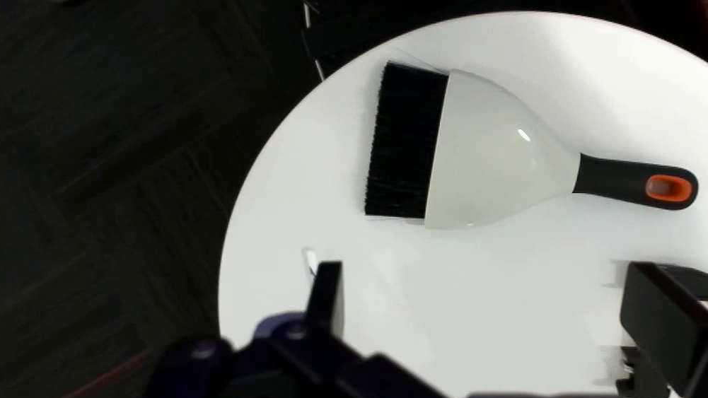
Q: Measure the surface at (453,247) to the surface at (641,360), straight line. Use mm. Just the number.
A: 203
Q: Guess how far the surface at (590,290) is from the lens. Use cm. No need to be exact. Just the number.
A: 48
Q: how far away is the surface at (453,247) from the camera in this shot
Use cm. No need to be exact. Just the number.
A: 51
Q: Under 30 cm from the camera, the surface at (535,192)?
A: No.
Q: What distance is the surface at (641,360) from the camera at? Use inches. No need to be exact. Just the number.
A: 18
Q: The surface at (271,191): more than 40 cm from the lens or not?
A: Yes.
